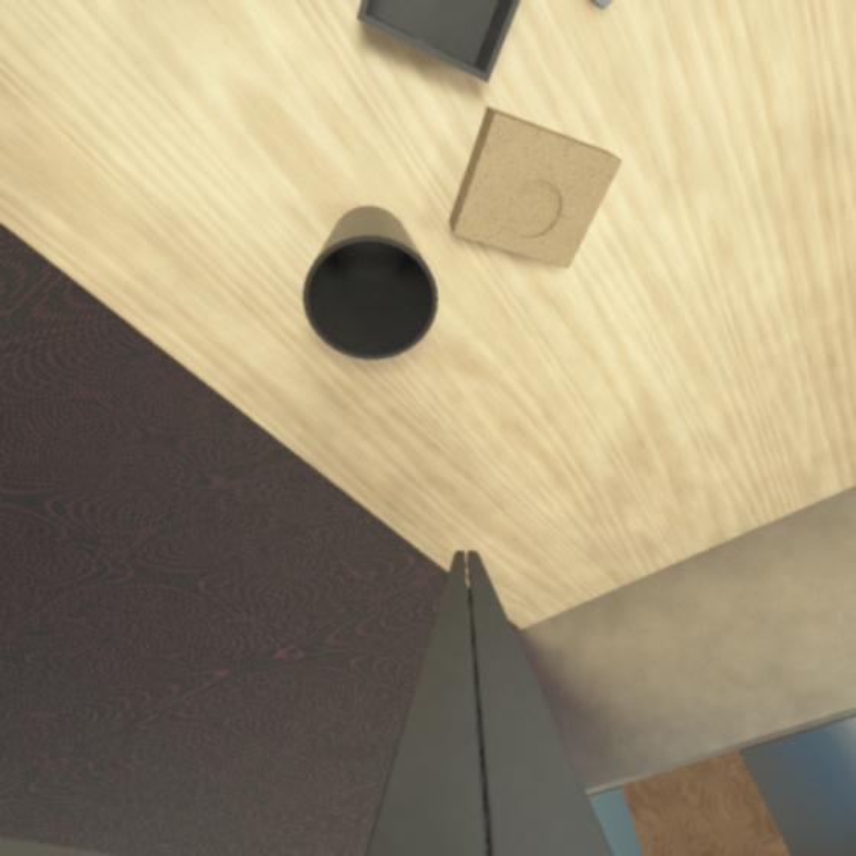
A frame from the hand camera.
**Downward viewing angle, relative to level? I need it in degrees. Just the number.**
50

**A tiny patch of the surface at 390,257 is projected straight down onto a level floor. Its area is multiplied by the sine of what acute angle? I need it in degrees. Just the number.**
90

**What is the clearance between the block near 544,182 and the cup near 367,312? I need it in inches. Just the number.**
1

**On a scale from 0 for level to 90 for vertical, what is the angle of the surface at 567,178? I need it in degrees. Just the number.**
0

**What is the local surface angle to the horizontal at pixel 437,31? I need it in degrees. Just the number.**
0

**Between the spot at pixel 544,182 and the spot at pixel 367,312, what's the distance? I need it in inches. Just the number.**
5

